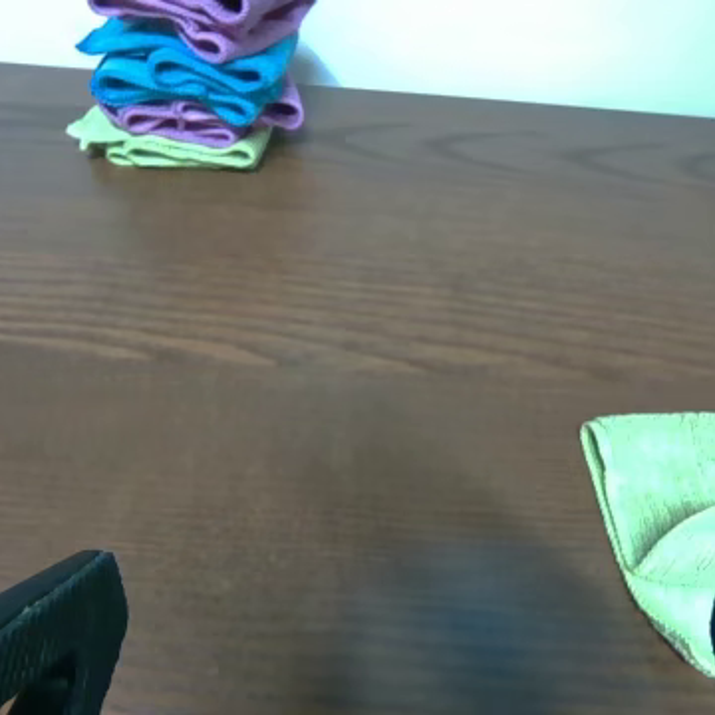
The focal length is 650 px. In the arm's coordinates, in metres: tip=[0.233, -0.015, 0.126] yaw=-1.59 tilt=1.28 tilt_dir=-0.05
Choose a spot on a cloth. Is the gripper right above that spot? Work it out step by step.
Cloth: pixel (134, 149)
Going straight down, the gripper lands: below the picture
Gap right in the picture ≈ -0.179 m
Gap up in the picture ≈ 0.368 m
Picture right, in the arm's axes = (cos(yaw), sin(yaw)) = (cos(-1.59), sin(-1.59)) = (-0.019, -1.000)
Picture up, in the arm's axes = (-sin(yaw), cos(yaw)) = (1.000, -0.019)
Move = gap right × picture right + gap up × picture up = -0.179 × (-0.019, -1.000) + 0.368 × (1.000, -0.019) = (0.371, 0.172) m
New position = tip + move = (0.233, -0.015) + (0.371, 0.172) = (0.604, 0.157) m
Distance to move = √(0.371² + 0.172²) = 0.409 m
Lined up (within 0.02 m)? 0.409 ≥ 0.02, so no
